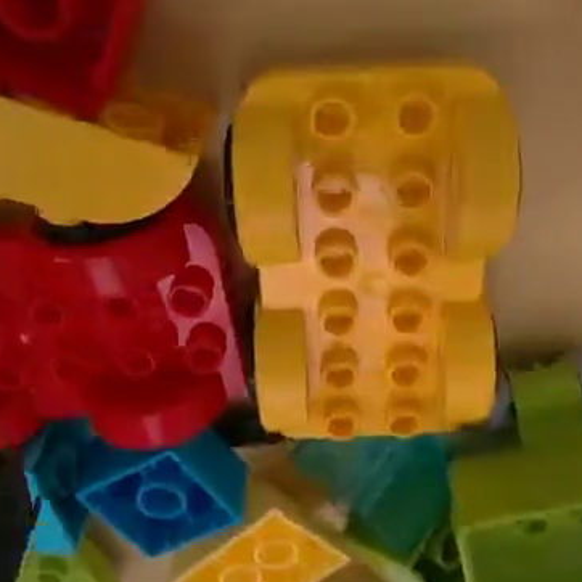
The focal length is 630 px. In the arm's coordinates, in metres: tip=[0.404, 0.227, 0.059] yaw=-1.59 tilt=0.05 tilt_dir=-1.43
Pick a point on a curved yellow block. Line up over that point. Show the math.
Curved yellow block: at (15, 143)
Spot straight below the gripper: (325, 297)
Offset right in the picture ≈ -0.058 m
Offset up in the picture ≈ 0.039 m
Picture right, in the arm's axes = (cos(yaw), sin(yaw)) = (cos(-1.59), sin(-1.59)) = (-0.019, -1.000)
Picture up, in the arm's axes = (-sin(yaw), cos(yaw)) = (1.000, -0.019)
Move = offset right · picture right + offset up · picture up = -0.058 · (-0.019, -1.000) + 0.039 · (1.000, -0.019) = (0.040, 0.057) m
New position = tip + move = (0.404, 0.227) + (0.040, 0.057) = (0.444, 0.284) m
Distance to move = √(0.040² + 0.057²) = 0.070 m
Lined up before moving (within 0.02 m)? 0.070 ≥ 0.02, so no
